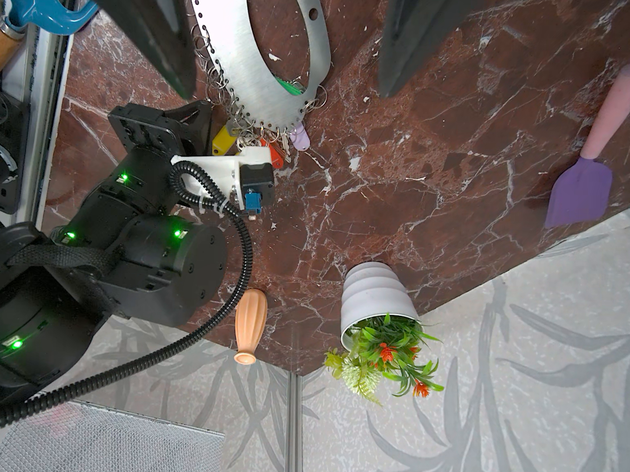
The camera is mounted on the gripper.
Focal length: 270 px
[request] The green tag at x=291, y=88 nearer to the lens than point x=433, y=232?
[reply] yes
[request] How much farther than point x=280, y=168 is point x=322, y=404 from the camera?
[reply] 38 centimetres
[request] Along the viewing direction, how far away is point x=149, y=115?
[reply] 22 centimetres
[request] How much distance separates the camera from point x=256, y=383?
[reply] 78 centimetres
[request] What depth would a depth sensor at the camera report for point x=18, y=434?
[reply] 40 centimetres
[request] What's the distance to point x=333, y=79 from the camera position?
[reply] 32 centimetres
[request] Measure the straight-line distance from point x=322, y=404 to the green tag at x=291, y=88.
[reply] 74 centimetres
